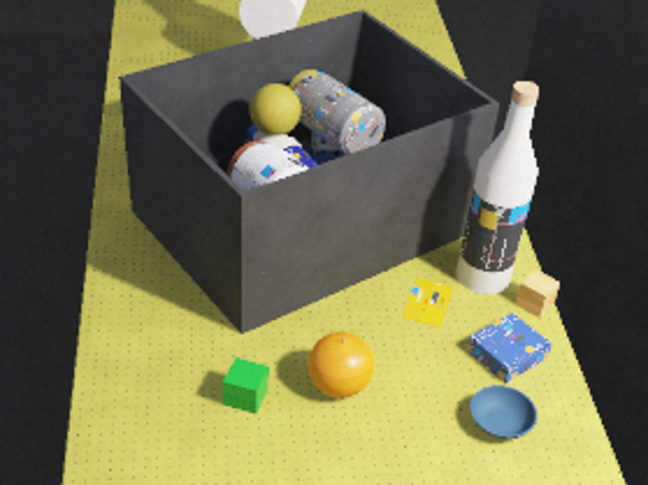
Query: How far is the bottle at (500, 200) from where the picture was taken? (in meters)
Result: 1.24 m
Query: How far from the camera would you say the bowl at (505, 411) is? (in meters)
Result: 1.17 m
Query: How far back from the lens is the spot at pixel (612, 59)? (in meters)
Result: 1.84 m
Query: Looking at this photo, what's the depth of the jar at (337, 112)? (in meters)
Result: 1.32 m
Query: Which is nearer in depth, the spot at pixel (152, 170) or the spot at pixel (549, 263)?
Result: the spot at pixel (152, 170)
